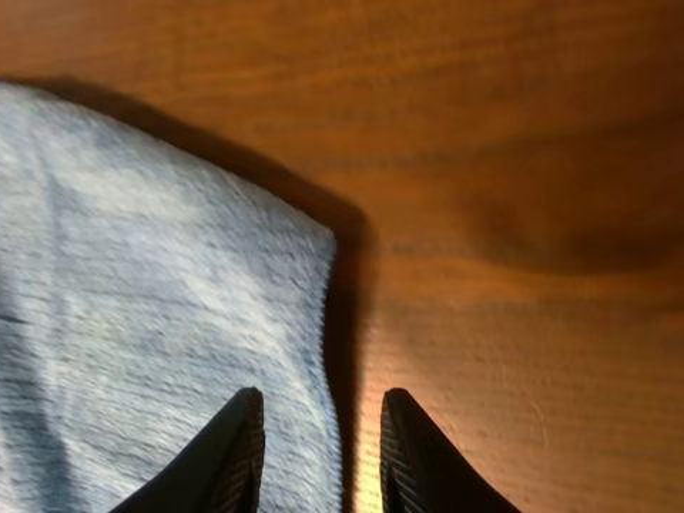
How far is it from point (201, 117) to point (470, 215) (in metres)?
0.112

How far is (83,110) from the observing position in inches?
7.87

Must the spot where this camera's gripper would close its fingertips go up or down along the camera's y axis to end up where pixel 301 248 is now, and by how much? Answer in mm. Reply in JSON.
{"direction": "up", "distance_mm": 37}

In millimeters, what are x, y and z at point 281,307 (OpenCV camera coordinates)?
(-21, 18, 162)

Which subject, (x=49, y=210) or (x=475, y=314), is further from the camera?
(x=49, y=210)

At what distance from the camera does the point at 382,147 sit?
0.156 m

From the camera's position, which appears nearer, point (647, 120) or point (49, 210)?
point (647, 120)

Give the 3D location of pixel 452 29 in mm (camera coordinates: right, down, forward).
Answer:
(34, -71, 145)

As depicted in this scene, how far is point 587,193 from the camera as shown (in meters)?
0.134

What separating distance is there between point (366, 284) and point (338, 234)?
0.020m

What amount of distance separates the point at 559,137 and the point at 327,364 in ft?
0.345

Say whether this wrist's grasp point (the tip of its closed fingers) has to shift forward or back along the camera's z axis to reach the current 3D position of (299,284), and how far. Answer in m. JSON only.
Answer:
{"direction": "forward", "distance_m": 0.064}

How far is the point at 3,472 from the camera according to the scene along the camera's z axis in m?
0.236

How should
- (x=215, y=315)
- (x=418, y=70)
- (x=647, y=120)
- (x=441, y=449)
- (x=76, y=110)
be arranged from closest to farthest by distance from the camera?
1. (x=441, y=449)
2. (x=647, y=120)
3. (x=418, y=70)
4. (x=215, y=315)
5. (x=76, y=110)

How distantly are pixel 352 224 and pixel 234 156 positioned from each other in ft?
0.184

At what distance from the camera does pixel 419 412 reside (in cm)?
8.4

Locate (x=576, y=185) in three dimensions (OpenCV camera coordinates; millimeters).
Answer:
(67, -20, 135)

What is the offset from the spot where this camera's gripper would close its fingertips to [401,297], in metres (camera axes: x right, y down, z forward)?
(0.024, -0.021, 0.061)

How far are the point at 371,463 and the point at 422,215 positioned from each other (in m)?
0.088

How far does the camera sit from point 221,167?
18.0 centimetres

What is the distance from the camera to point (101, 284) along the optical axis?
204 mm

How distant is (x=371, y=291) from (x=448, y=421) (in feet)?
0.161

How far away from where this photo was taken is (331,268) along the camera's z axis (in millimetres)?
165

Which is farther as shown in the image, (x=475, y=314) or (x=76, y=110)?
(x=76, y=110)

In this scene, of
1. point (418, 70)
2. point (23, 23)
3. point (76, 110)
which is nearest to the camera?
point (418, 70)

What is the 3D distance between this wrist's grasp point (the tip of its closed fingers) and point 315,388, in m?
0.068

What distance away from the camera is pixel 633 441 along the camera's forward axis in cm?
13.3
